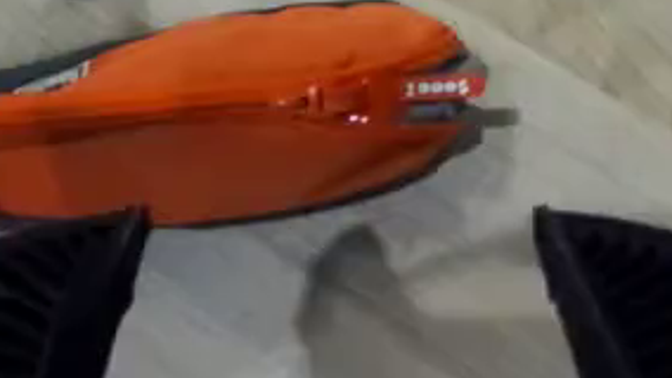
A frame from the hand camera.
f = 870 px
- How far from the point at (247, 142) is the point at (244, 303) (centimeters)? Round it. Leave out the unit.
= 11
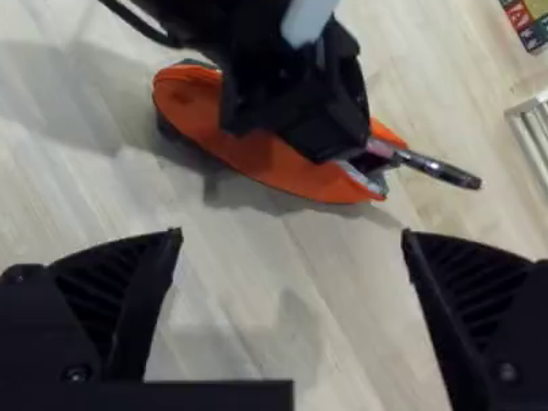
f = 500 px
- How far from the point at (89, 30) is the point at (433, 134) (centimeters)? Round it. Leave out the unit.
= 36
